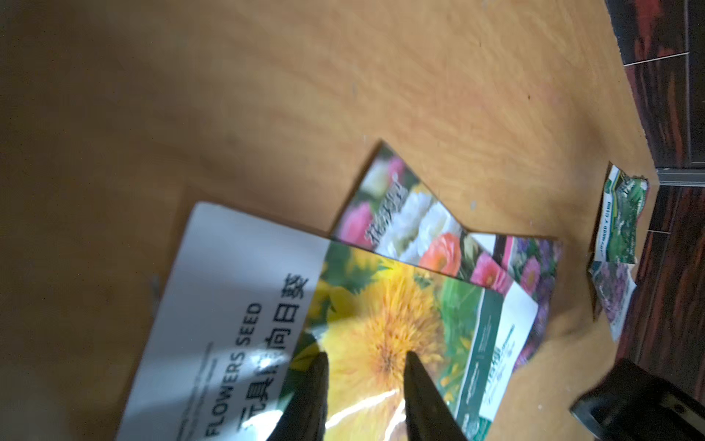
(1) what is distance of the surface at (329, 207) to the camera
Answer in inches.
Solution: approx. 4 inches
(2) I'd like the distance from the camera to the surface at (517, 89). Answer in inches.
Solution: approx. 7 inches
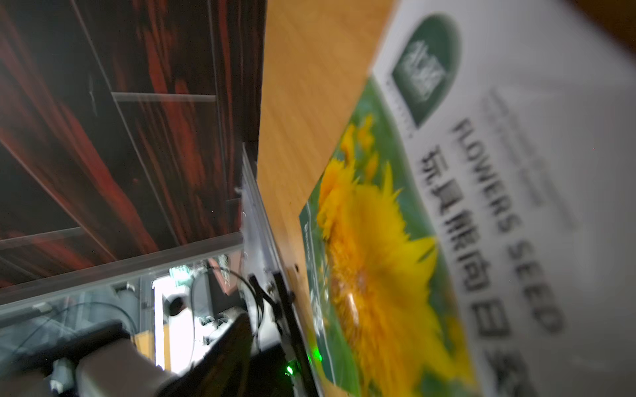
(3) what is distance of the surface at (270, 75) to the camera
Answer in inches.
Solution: approx. 8 inches
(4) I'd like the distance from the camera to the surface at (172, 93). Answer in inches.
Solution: approx. 11 inches
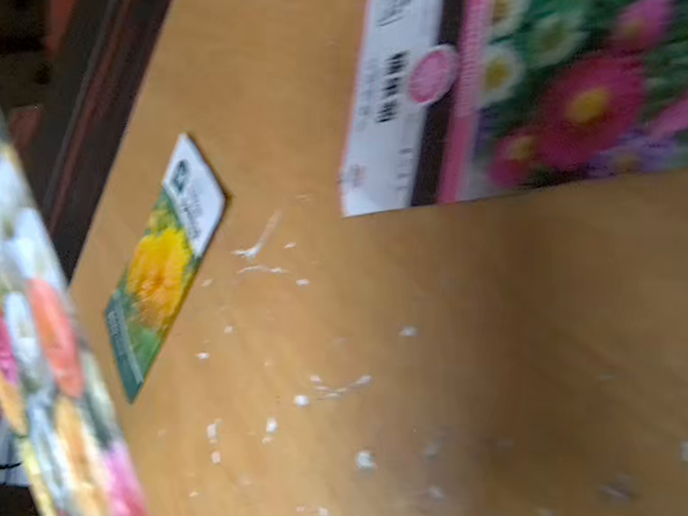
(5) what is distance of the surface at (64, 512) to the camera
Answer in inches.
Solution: approx. 7 inches
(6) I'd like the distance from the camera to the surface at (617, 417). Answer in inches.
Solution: approx. 8 inches
